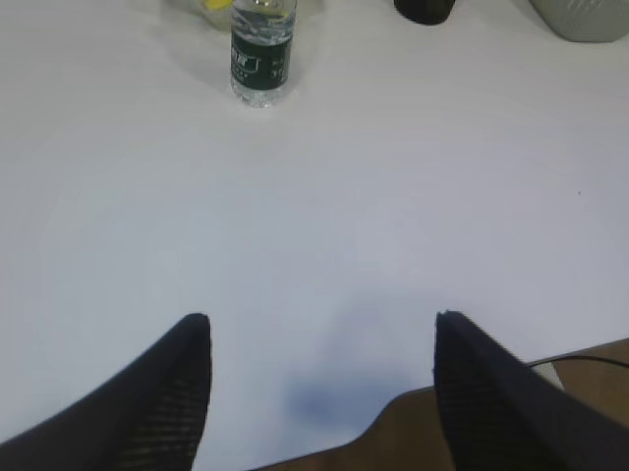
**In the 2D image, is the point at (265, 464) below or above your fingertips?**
Below.

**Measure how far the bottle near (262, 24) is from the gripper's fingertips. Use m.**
0.377 m.

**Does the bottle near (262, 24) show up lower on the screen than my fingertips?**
No.

